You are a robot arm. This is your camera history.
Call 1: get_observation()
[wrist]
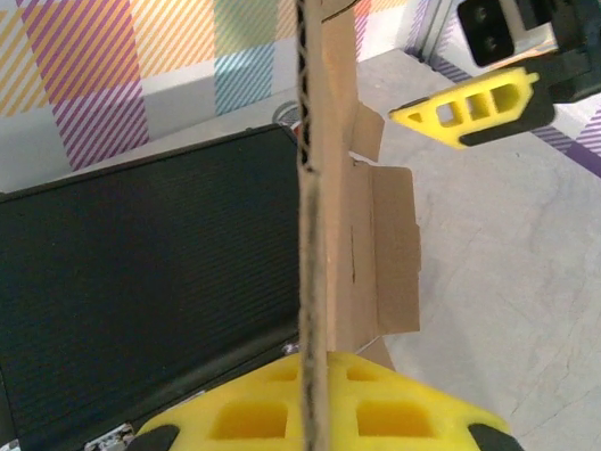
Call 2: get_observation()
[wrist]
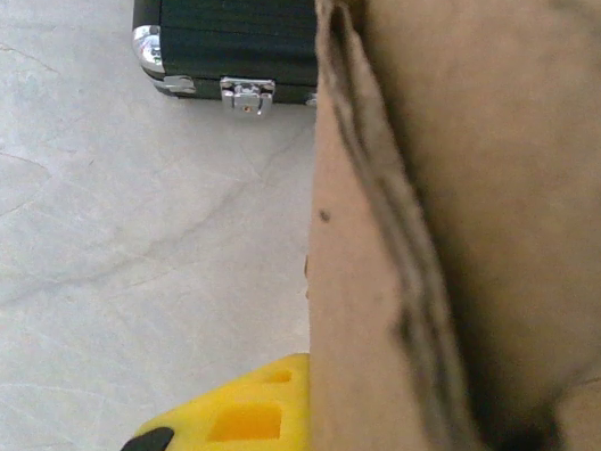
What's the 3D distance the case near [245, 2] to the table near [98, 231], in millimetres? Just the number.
145
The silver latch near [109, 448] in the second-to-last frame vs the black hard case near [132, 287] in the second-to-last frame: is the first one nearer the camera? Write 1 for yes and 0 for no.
1
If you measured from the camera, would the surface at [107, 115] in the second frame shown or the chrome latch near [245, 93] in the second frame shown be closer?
chrome latch near [245, 93] in the second frame shown
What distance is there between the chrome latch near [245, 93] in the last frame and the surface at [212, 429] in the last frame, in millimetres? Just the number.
180
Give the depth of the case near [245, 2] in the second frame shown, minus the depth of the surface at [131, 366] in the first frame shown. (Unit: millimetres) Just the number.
-82
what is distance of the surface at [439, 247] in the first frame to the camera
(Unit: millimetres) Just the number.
467
